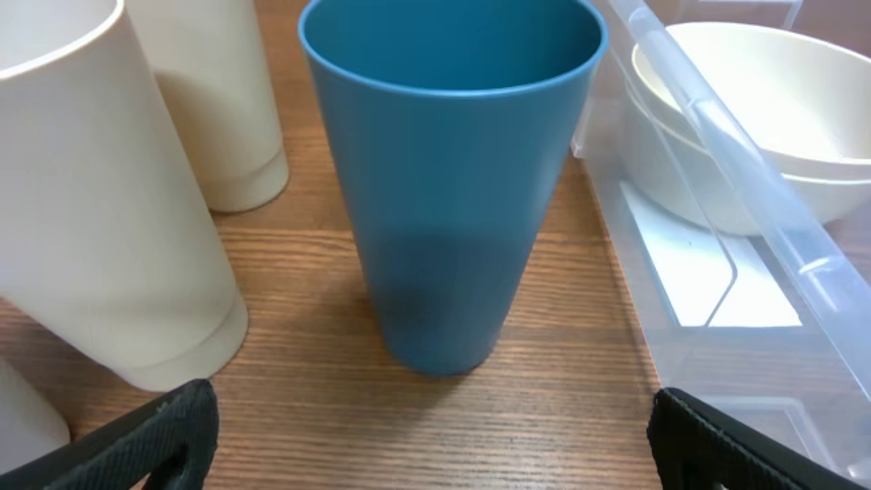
The blue cup — how much sideways and how much up or down to line up? Tell me briefly.
=> About 7 mm to the right and 55 mm up.
Suppose you drive the end effector forward by 200 mm. Would you still come up short of the blue cup? Return a boolean.
=> false
